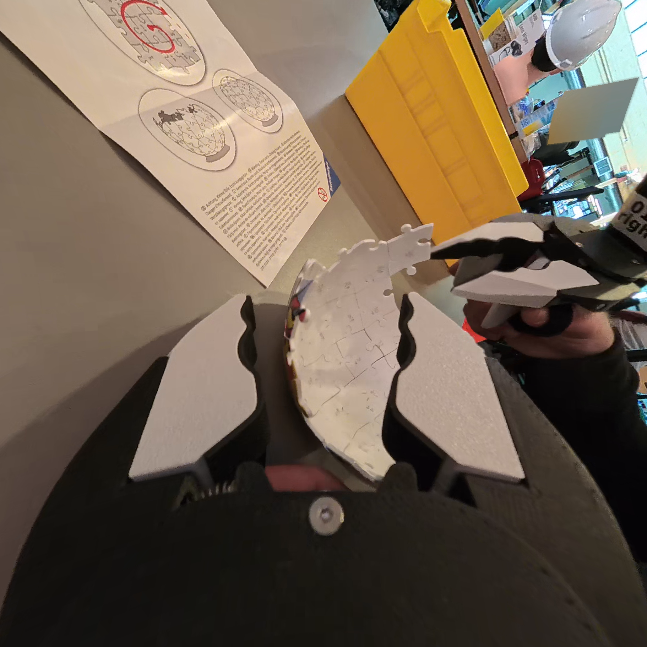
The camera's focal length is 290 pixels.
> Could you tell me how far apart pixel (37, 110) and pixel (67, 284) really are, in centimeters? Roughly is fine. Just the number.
7
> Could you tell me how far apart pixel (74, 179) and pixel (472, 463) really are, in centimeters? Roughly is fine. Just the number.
17
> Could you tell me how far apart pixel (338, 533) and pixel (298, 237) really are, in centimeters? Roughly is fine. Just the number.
18
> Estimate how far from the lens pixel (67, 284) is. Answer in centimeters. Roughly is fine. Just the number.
11
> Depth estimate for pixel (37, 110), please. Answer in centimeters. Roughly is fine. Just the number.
11
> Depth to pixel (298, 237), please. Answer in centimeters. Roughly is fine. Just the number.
20
